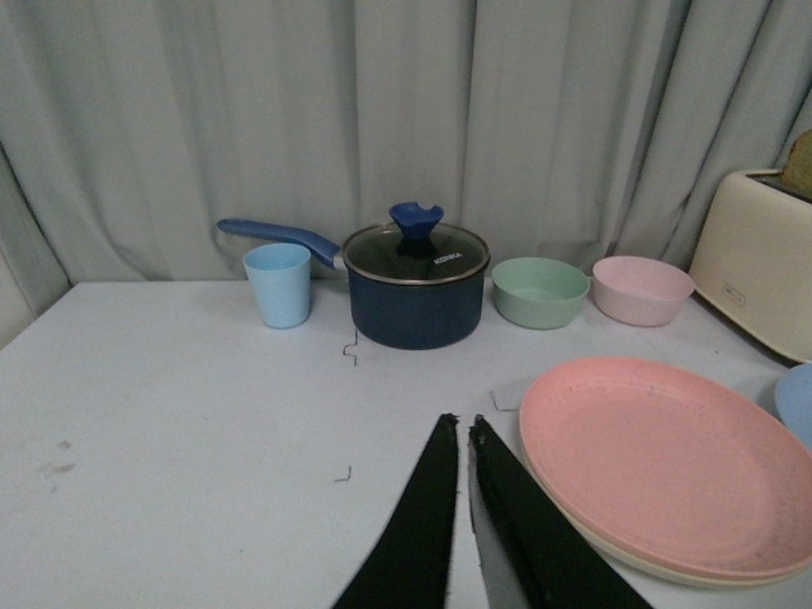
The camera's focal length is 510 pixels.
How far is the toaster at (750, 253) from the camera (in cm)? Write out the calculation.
Actual size ≈ 19.9 cm
Edge pixels: (750, 171), (750, 334)
Size in pixels = 334 - 171 = 163 px
Depth = focal length · actual size / size in pixels = 510 · 19.9 / 163 = 62.3 cm
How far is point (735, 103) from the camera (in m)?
0.58
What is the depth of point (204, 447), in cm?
45.2
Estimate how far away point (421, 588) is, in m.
0.06
